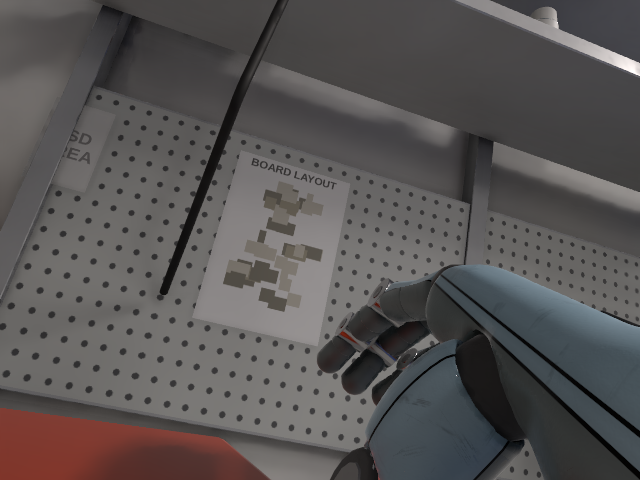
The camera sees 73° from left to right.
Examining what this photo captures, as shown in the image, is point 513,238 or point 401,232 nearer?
point 401,232

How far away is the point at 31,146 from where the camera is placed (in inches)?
27.19

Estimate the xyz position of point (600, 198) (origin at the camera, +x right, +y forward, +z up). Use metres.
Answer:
(0.630, 0.968, 0.093)

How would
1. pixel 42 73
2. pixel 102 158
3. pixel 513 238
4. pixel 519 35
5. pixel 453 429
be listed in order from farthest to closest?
pixel 513 238
pixel 42 73
pixel 102 158
pixel 519 35
pixel 453 429

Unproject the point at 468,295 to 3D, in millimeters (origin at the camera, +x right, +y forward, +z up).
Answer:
(41, 120, -15)

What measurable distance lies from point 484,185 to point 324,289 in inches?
15.27

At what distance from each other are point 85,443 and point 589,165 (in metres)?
0.98

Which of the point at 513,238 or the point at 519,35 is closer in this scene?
the point at 519,35

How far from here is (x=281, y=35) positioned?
71.3 centimetres

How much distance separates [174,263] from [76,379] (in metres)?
0.21

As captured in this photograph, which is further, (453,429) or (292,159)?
(292,159)

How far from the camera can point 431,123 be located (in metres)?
0.90

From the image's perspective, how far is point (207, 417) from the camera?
62.5cm

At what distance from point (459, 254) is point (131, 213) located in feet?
1.87

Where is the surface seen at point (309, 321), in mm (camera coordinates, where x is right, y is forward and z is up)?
(-17, 695, -131)

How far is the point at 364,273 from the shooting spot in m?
0.74

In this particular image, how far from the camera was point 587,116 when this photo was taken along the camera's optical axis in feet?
2.45

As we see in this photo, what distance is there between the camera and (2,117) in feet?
2.27

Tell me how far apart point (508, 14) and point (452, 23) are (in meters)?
0.08

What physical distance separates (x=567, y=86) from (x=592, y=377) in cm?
76.6

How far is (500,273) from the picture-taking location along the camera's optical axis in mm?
128

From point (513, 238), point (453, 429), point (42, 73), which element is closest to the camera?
point (453, 429)

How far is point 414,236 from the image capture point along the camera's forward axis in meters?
0.78
